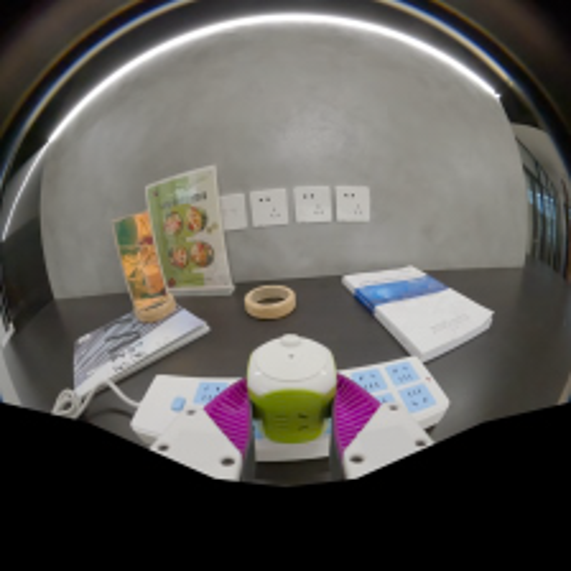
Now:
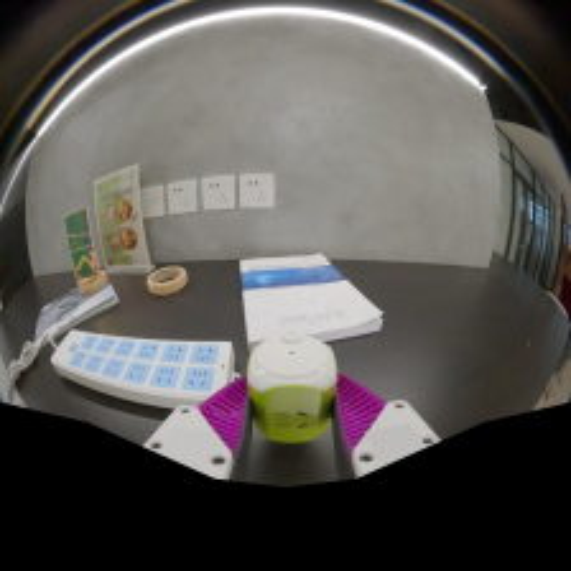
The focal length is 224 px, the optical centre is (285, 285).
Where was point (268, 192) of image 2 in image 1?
[365, 205]
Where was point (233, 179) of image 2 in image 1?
[328, 190]
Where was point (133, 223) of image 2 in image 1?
[209, 235]
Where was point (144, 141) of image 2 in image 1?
[213, 142]
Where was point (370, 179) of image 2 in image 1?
[444, 193]
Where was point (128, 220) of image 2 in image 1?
[201, 232]
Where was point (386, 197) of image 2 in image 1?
[455, 209]
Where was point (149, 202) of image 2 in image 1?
[226, 212]
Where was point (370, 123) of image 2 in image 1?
[438, 140]
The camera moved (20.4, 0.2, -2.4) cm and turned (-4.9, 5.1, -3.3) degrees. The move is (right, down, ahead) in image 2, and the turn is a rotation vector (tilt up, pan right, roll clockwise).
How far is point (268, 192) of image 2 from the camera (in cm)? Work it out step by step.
Same point in image 1: (365, 205)
Lens distortion: too large to triangulate
Depth ≈ 52.7 cm
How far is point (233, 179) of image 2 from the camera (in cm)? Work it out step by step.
Same point in image 1: (328, 190)
Lens distortion: too large to triangulate
Depth ≈ 50.7 cm
